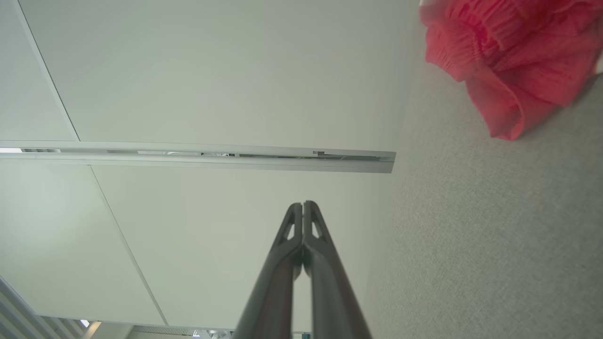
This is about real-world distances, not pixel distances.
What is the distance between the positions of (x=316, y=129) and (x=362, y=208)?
33.0cm

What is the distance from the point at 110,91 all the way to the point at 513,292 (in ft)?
2.955

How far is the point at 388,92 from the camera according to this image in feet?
2.060

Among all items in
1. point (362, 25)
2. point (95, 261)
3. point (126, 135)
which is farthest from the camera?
point (95, 261)

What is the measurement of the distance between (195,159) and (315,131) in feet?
1.260

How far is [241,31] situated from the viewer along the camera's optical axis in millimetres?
566

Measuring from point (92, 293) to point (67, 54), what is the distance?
1.054 metres

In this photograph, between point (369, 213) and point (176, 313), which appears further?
point (176, 313)

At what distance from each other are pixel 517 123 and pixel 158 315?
1.460 meters

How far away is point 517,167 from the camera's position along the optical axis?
159 mm

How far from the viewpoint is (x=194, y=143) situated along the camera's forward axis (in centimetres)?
70.9

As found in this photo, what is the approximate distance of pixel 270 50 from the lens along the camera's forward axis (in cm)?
58.6

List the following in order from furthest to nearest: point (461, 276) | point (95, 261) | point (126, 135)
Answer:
point (95, 261), point (126, 135), point (461, 276)

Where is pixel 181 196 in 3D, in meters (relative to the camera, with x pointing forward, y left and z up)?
(0.787, 0.403, -0.095)

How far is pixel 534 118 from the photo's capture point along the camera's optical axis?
0.454ft

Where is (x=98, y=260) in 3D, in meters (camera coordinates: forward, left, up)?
(0.935, 0.837, -0.383)

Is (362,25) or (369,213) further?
(369,213)

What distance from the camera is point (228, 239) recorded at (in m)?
0.876

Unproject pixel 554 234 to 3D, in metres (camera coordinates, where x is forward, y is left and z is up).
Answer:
(0.132, -0.154, -0.040)

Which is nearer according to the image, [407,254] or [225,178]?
[407,254]

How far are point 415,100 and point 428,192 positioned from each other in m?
0.140

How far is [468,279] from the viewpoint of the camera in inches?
7.92

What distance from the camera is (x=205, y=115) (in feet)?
2.206
